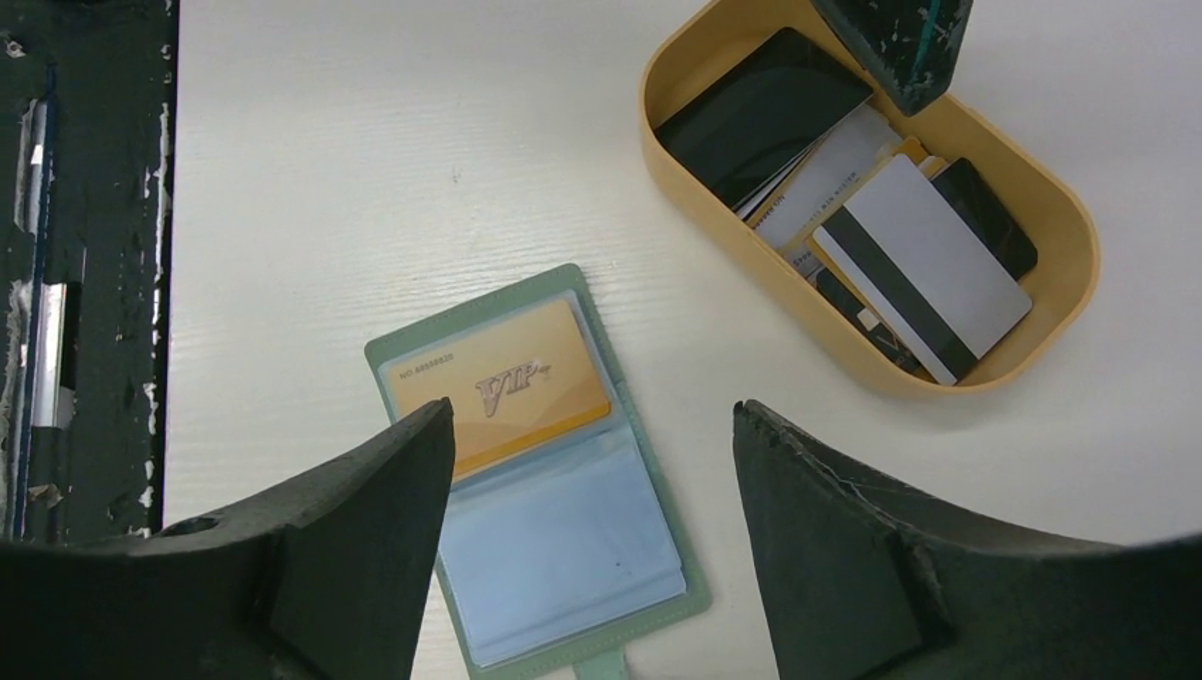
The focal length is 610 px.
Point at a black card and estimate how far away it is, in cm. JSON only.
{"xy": [740, 131], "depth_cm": 27.1}
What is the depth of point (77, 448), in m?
0.28
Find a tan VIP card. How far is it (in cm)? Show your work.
Position in the image: (515, 374)
Edge pixels: (472, 329), (524, 450)
Apparent size = √((524 − 472)² + (450 − 329)²) = 132 px
Actual size ≈ 5.8 cm
Depth = focal length × actual size / apparent size = 610 × 5.8 / 132 = 26.8 cm
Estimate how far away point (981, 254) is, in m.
0.25
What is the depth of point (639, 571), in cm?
25.0
